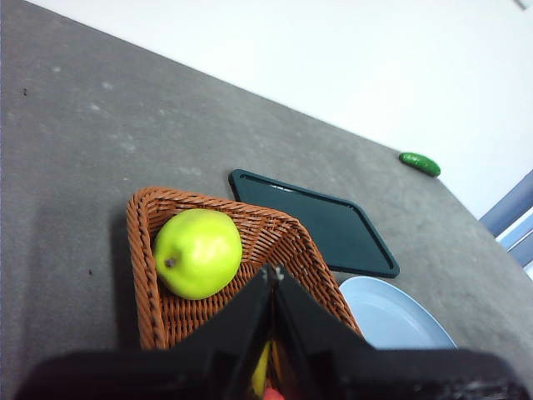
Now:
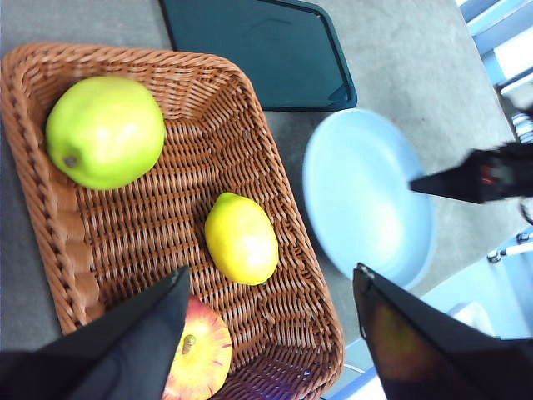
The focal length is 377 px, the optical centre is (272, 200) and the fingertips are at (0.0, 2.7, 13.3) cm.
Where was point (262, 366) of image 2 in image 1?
out of view
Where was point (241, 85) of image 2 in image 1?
[300, 232]
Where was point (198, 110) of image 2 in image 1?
[263, 255]
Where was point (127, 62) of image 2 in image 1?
[216, 206]
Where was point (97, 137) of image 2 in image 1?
[195, 244]
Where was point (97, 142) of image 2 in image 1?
[195, 247]
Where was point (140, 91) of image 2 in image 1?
[227, 218]
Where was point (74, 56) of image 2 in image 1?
[180, 197]
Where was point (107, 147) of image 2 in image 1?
[202, 250]
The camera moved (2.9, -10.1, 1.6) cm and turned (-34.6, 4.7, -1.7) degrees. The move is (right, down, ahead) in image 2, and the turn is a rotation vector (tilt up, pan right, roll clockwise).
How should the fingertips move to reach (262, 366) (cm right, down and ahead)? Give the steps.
Match in image 1: out of view, so can't triangulate
Depth by eye ≈ 31.5 cm
Right of the camera = (x − centre x) × depth / focal length = (262 − 272) × 31.5 / 377 = -0.8 cm
Down from the camera = (y − centre y) × depth / focal length = (366 − 200) × 31.5 / 377 = 13.9 cm
Offset = (right, down, depth) − fingertips = (-0.8, 13.9, 31.5) − (0.0, 2.7, 13.3) = (-0.8, 11.2, 18.2) cm
If I closed now, would that point be between the fingertips? no
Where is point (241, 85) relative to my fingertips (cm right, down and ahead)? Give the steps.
Match in image 1: (300, 232)
Lens distortion: small
With the camera's turn undone = (300, 232) rotated by (34.6, -4.7, 1.7) degrees = (273, -15)
Shift in y = -15 − 85 = -100 px
Pixels from centre = -15 − 200 = -215 px
Depth = (focal length × move down − pixels from centre × move ahead) / shift = (377 × (-10.1) − (-215) × 1.6) / (-100) = (-3807.7 − (-344)) / (-100) = -3463.7 / (-100) = 34.6 cm
Right of the camera = (x − centre x) × depth / focal length = (241 − 272) × 34.6 / 377 = -2.8 cm
Down from the camera = (y − centre y) × depth / focal length = (85 − 200) × 34.6 / 377 = -10.6 cm
Offset = (right, down, depth) − fingertips = (-2.8, -10.6, 34.6) − (0.0, 2.7, 13.3) = (-2.8, -13.3, 21.3) cm
If I closed now, would that point be between the fingertips? no
